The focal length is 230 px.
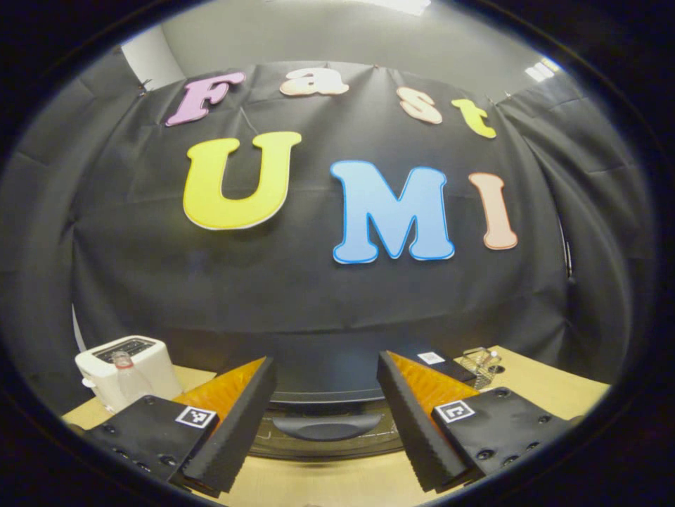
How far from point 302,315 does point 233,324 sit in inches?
7.34

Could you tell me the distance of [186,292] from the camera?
1.609 feet

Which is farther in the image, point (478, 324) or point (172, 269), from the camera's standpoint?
point (478, 324)

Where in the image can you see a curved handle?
(329, 425)

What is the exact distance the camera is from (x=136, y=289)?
0.46 metres

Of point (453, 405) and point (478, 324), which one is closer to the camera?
point (453, 405)

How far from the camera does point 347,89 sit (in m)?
0.63

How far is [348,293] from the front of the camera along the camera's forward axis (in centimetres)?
55.4

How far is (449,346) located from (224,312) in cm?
64.6

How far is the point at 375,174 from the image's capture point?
60.3cm

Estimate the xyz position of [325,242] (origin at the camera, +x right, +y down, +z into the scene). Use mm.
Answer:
(-29, -31, 561)

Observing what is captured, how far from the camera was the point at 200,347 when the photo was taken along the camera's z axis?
48.8cm

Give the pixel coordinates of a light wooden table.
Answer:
[543,384]

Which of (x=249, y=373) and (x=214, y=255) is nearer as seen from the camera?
(x=249, y=373)

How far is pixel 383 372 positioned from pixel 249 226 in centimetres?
49.6

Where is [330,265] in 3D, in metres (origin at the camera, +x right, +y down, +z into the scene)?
(-0.016, 0.035, 0.557)

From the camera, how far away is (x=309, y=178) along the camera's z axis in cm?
57.6

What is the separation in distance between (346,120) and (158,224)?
0.69m

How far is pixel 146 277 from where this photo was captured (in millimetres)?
466

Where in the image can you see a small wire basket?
[481,364]

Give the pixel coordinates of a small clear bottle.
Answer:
(127, 377)
